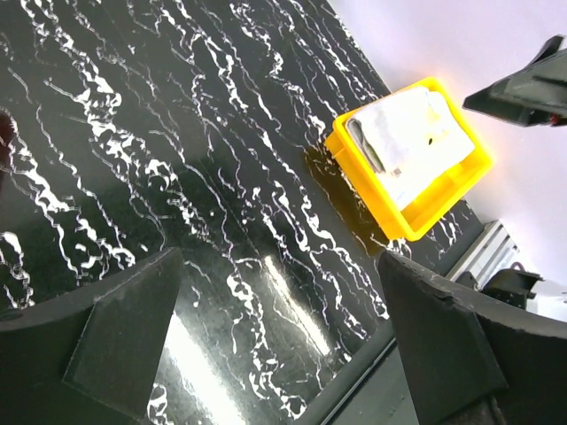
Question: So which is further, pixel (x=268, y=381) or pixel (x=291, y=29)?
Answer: pixel (x=291, y=29)

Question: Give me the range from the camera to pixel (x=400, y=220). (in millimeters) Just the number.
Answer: 571

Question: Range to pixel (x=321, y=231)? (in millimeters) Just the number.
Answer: 564

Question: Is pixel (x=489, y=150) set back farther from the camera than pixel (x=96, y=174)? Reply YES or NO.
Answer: YES.

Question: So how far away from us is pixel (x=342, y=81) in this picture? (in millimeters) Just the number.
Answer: 725

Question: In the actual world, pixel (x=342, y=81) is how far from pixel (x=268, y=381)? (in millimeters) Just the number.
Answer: 587

